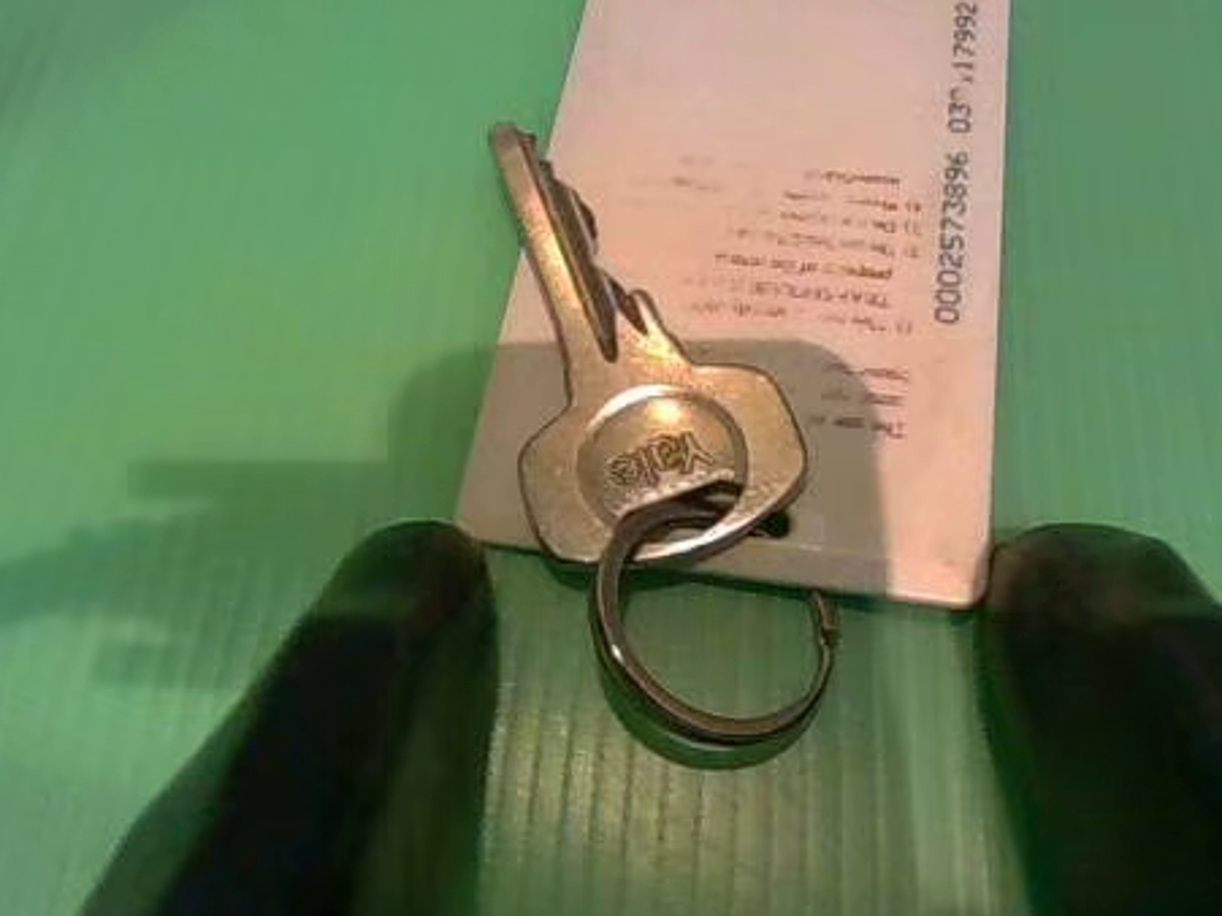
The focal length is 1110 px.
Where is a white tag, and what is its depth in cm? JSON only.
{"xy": [776, 134], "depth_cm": 10.4}
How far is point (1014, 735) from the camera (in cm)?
9.4
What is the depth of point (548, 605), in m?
0.100
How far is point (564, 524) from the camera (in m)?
0.107
